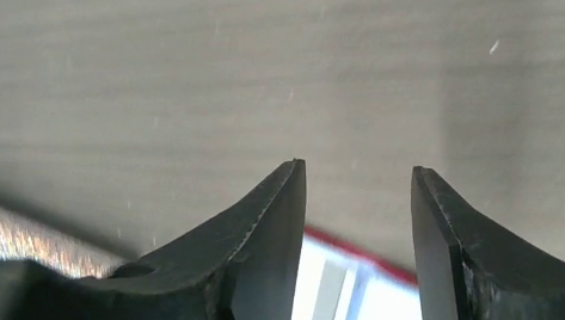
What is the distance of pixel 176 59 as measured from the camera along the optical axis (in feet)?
1.094

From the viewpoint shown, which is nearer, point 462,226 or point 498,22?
point 462,226

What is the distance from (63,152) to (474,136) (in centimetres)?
30.3

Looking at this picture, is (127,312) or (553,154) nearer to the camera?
(127,312)

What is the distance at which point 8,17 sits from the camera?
431 millimetres

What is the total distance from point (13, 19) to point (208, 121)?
8.31 inches

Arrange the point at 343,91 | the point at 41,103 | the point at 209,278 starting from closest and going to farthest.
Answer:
the point at 209,278 → the point at 343,91 → the point at 41,103

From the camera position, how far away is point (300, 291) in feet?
0.939

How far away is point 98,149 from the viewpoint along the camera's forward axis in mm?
384

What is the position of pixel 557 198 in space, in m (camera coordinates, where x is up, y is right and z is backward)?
(-0.018, 0.120, -0.212)

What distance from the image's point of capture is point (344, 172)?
0.272 metres

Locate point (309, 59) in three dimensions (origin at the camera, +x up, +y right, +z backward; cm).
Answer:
(5.5, 1.5, -27.7)

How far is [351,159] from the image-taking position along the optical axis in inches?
10.59

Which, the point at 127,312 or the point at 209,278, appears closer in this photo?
the point at 127,312

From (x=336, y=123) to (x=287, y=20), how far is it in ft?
0.210

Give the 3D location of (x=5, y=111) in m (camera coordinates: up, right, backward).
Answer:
(0.040, -0.217, -0.445)

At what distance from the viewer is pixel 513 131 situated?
0.220m

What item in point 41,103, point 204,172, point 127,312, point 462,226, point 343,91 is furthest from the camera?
point 41,103

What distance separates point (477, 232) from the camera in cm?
9.1

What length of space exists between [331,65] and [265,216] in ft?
0.590

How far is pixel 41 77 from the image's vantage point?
414mm

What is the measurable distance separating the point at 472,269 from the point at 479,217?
2.8 centimetres

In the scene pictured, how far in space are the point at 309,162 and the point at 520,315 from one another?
0.789 ft
